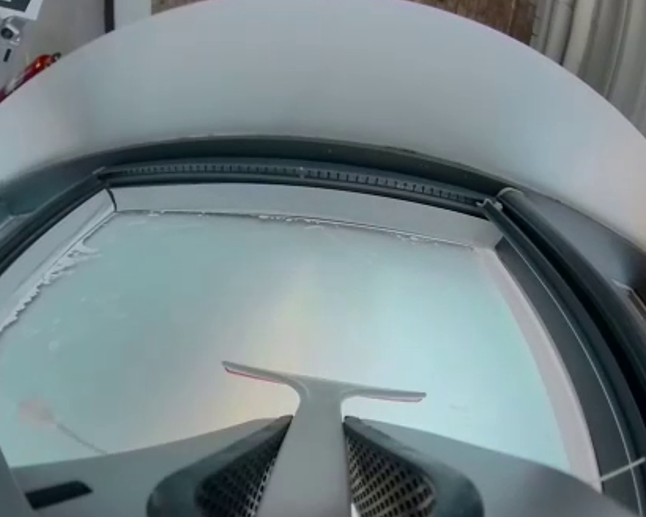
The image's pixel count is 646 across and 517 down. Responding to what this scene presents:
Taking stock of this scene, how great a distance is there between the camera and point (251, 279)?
272mm

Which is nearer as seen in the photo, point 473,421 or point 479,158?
point 473,421

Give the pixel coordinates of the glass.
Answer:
[164, 322]

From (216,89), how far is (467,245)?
0.521 meters

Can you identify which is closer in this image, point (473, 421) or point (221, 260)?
point (473, 421)

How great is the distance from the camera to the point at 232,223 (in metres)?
0.380

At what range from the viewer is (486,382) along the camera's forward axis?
0.592 ft

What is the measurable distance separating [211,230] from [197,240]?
3.1cm

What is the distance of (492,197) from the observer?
1.186 feet

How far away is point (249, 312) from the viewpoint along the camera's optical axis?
0.230 metres

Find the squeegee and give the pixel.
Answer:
(319,438)

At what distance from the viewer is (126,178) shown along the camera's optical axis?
37.6 cm

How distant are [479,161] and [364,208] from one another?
0.248 meters

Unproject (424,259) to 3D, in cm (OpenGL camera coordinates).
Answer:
(15.1, 0.2, -34.0)

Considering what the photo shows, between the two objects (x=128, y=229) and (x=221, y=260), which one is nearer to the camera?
(x=221, y=260)

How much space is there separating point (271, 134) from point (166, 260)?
0.922 feet

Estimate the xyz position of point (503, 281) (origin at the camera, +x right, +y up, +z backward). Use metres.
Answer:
(0.280, -0.027, -0.318)

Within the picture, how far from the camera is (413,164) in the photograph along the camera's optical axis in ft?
1.228

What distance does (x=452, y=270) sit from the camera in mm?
324
